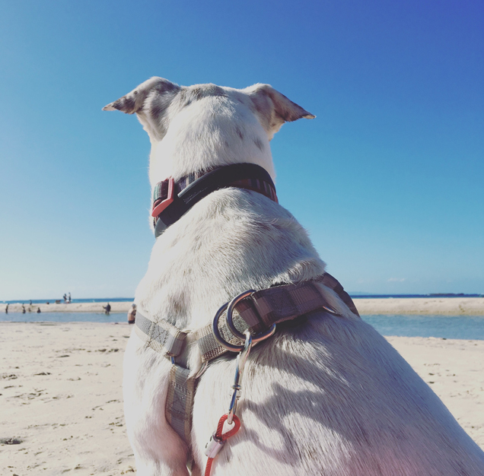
I'm curious how wide the silver ring on harness at x=228, y=344 is. Roughly is fine. Just about 5 cm.
How far off is the metal d-ring at x=233, y=325 from whoever took this picture? Roughly is fine. Roughly 34 cm from the viewpoint.
open gripper how much for the metal d-ring at x=233, y=325? Roughly is fine. Maybe 4 cm.
Tell me the distance from the camera to the red buckle on collar at x=166, y=201. Roughly is fine. Looks like 46 cm.
